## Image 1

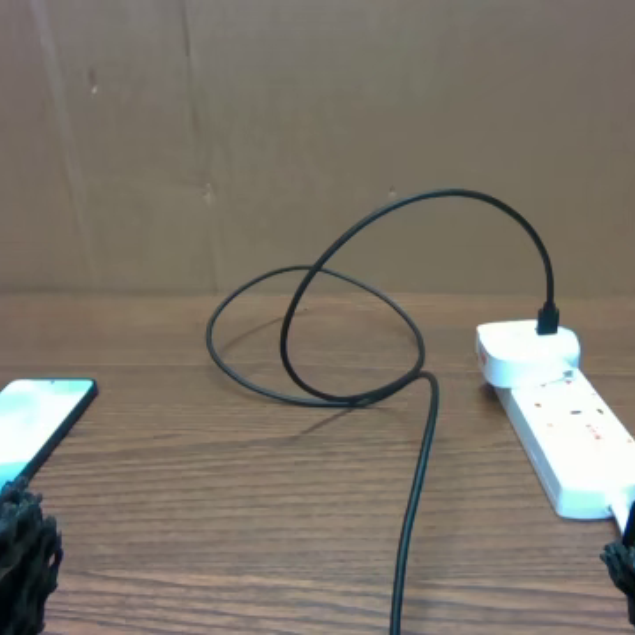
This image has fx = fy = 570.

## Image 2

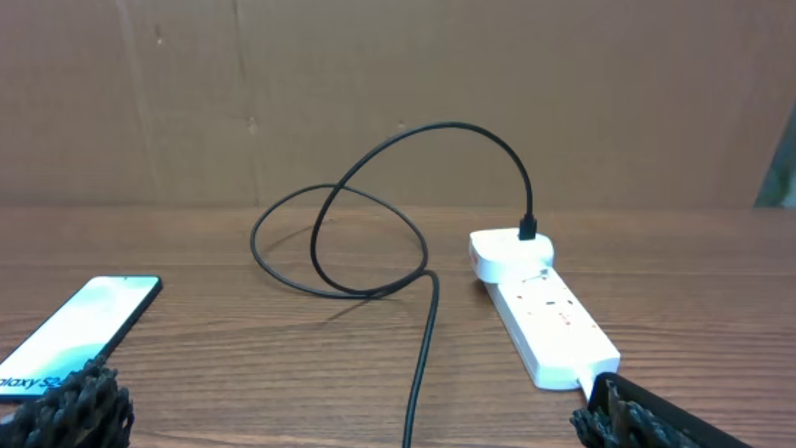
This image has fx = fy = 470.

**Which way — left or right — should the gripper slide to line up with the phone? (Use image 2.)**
Left

